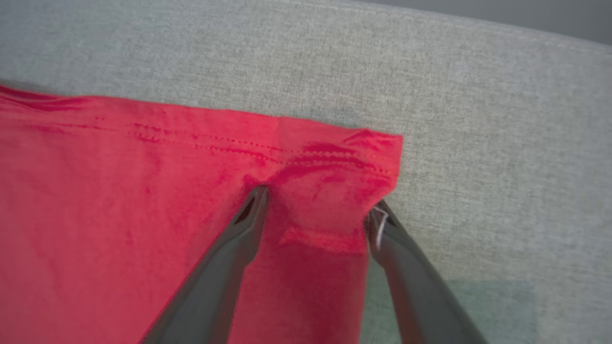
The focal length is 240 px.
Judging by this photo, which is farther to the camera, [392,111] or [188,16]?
[188,16]

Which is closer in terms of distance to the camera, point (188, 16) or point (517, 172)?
point (517, 172)

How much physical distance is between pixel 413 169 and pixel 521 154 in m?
0.044

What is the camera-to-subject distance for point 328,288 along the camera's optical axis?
9.7 centimetres

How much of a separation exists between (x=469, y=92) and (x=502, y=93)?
14 millimetres

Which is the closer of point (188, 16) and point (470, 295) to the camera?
point (470, 295)

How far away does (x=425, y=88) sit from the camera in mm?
102

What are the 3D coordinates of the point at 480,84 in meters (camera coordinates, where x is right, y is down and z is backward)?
(0.076, -0.038, -0.100)

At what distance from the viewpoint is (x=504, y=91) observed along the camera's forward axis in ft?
0.322

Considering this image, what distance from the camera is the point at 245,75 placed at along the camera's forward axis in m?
0.114

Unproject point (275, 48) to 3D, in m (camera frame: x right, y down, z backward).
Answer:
(-0.015, -0.060, -0.113)

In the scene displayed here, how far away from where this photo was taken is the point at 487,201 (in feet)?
0.309

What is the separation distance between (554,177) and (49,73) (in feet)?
0.869

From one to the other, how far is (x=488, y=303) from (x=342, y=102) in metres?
0.102

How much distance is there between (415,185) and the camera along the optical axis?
0.326 ft

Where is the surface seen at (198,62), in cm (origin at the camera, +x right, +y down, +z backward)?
(-5.4, -5.6, -11.8)

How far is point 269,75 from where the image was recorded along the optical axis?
0.370 ft

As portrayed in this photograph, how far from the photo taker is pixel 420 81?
0.102 metres

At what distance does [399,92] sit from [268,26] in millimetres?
70

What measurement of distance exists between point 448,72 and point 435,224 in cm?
6.6

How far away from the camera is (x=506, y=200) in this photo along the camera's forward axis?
0.093 metres
